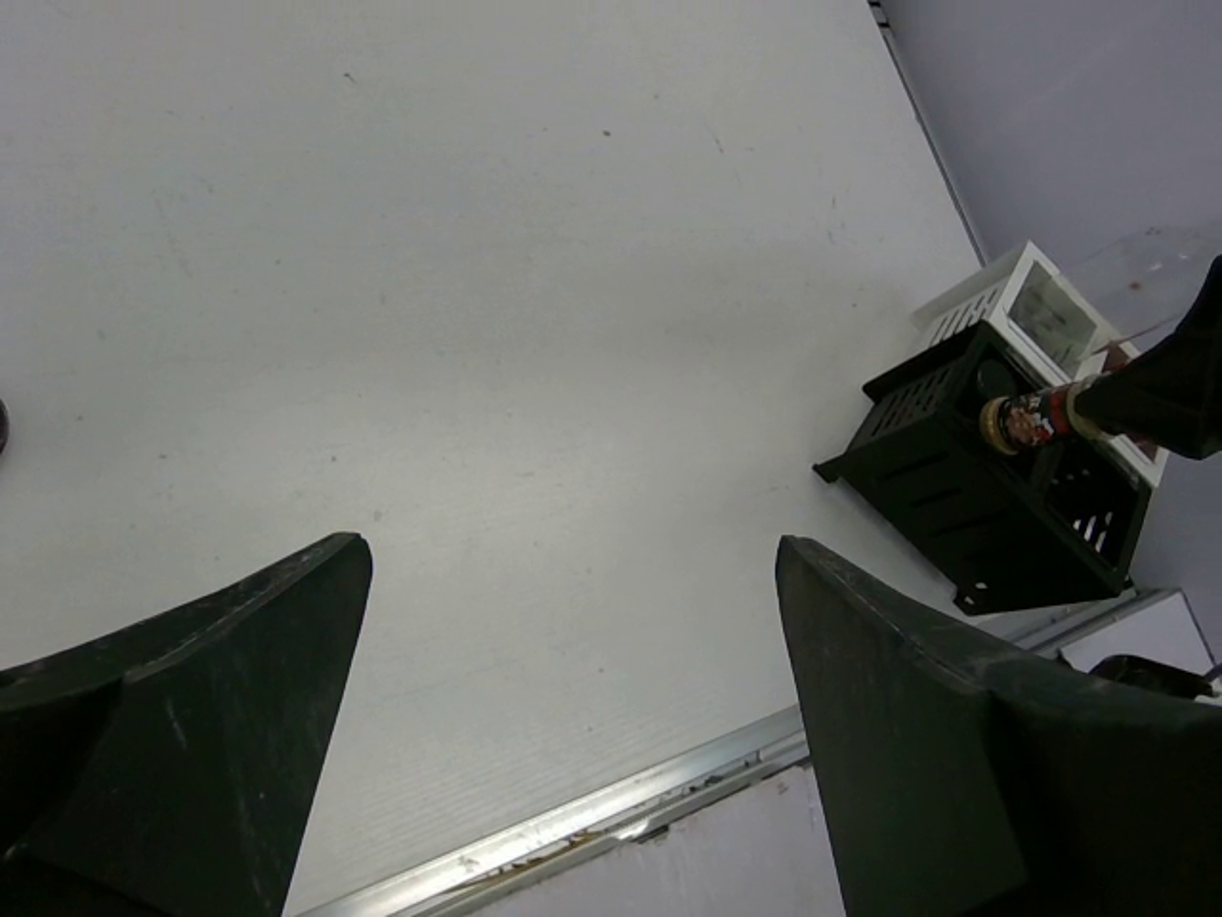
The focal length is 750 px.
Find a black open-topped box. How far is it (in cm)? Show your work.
Position in the image: (1033, 530)
Edge pixels: (880, 377), (1110, 595)
Size in pixels = √((1110 − 880)² + (595 − 377)²) = 317 px
Actual size ≈ 23.4 cm
Distance = focal length × actual size / size in pixels = 750 × 23.4 / 317 = 55.4 cm
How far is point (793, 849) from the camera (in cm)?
50.8
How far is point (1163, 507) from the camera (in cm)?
72.9
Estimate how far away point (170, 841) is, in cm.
8.1
